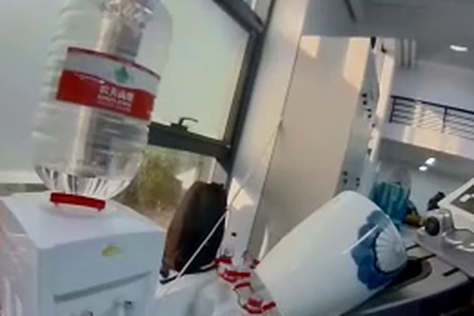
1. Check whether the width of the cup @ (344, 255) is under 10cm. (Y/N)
Y
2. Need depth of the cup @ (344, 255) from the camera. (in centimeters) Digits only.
16.9
